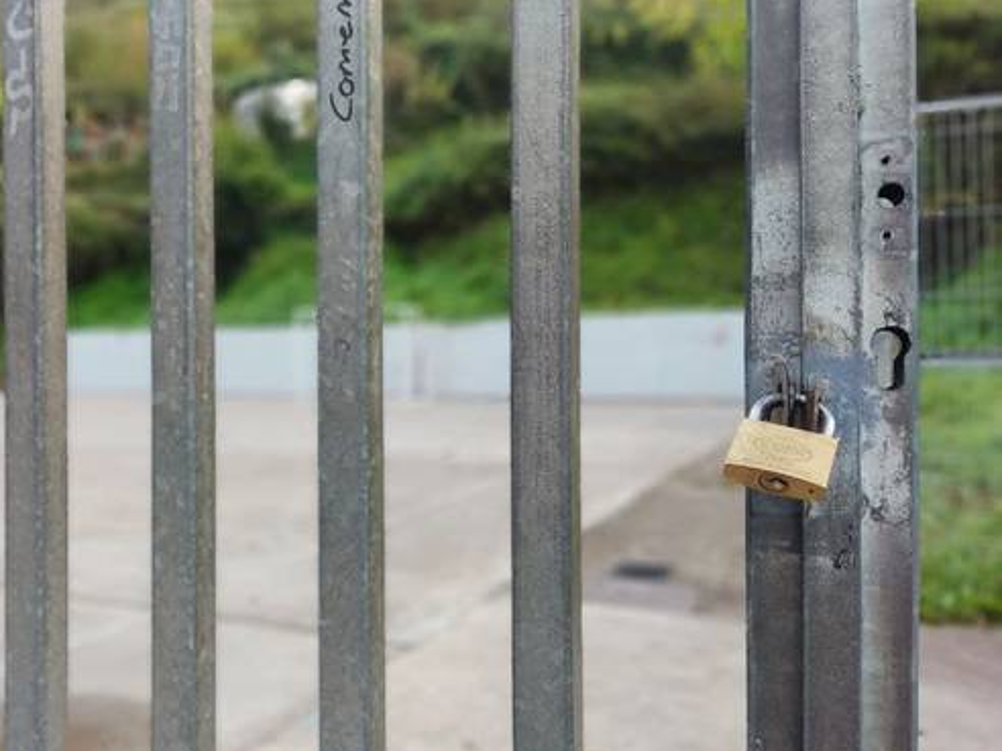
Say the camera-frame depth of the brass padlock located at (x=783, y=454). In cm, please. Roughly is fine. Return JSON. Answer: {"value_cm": 85}
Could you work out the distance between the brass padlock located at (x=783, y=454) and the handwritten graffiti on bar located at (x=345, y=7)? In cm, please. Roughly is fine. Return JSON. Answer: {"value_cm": 32}
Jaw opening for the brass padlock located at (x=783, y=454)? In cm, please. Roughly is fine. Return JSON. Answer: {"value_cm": 5}
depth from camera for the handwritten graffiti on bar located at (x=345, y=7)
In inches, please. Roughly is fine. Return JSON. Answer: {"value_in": 35}
